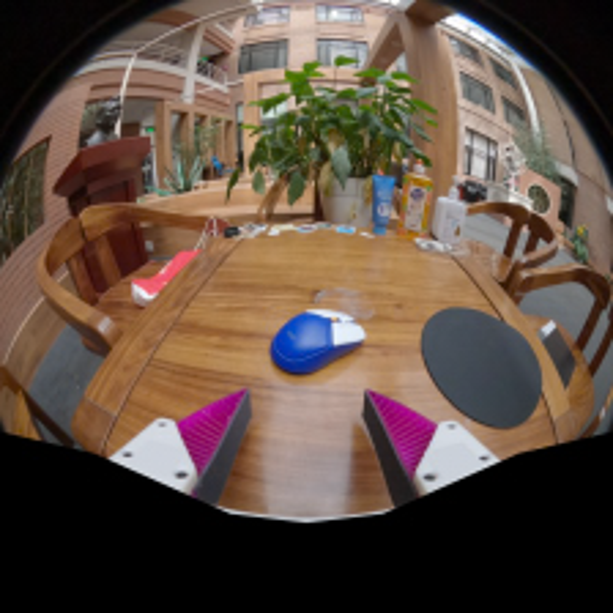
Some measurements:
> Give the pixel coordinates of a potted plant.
<348, 138>
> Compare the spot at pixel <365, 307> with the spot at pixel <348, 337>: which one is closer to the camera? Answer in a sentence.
Depth-wise, of the spot at pixel <365, 307> and the spot at pixel <348, 337>, the nearer is the spot at pixel <348, 337>.
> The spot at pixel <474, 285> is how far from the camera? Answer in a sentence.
The spot at pixel <474, 285> appears at a camera distance of 15.6 inches.
